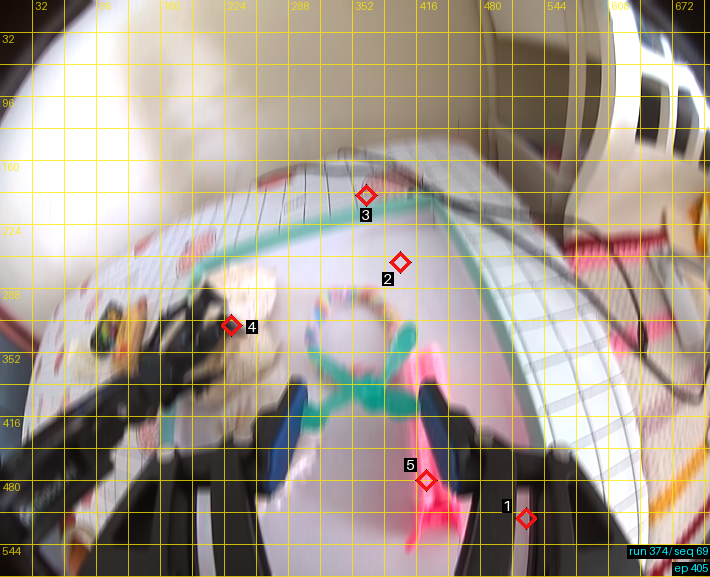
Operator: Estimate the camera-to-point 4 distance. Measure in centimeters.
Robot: approximately 12.9 cm
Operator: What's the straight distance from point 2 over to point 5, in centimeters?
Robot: approximately 15.5 cm
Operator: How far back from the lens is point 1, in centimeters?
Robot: approximately 9.6 cm
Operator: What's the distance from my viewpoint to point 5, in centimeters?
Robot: approximately 10.7 cm
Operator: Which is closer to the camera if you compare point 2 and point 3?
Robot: point 2
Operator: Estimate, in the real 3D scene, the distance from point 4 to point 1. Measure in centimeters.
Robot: approximately 19.2 cm
